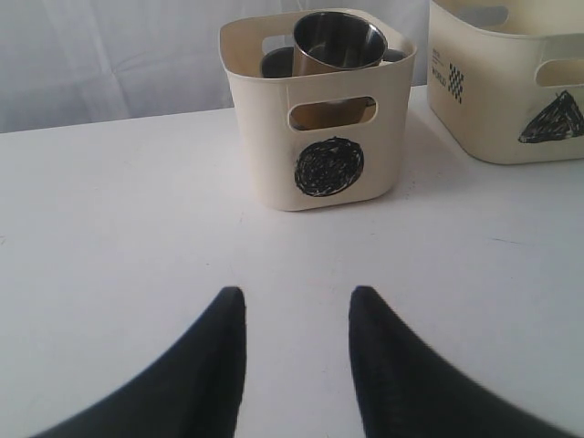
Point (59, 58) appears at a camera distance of 756mm.
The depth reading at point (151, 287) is 418mm.
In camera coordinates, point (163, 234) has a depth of 488mm.
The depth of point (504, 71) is 482mm.
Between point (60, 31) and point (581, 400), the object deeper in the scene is point (60, 31).
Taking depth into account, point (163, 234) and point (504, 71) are 404mm apart.
